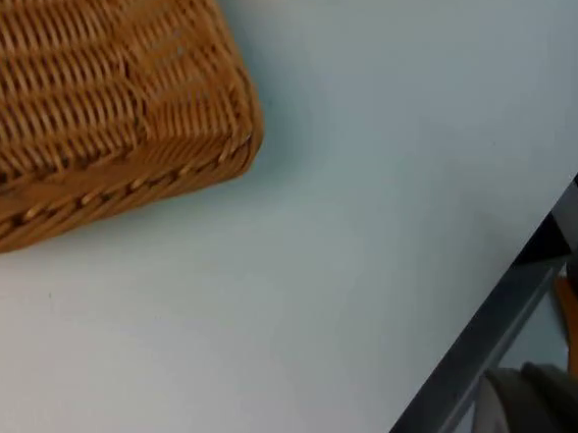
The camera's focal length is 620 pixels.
[request] Can you estimate how far pixel (410, 78) is from the basket at pixel (111, 100)?
[reply] 265mm
[request] I'd like the distance from the camera to pixel (469, 190).
[reply] 518mm
[request] What is the direct line distance between pixel (83, 337) and pixel (119, 327)?
[reply] 19mm
[request] The basket at pixel (111, 100) is how far from the camera?
[reply] 338mm
[request] Has pixel (410, 78) got more than 800mm of space between it and the camera?
[reply] No
[request] Guess how far pixel (173, 368) is from the lens.
[reply] 324mm
[request] Report the depth value at pixel (38, 325).
[reply] 290mm
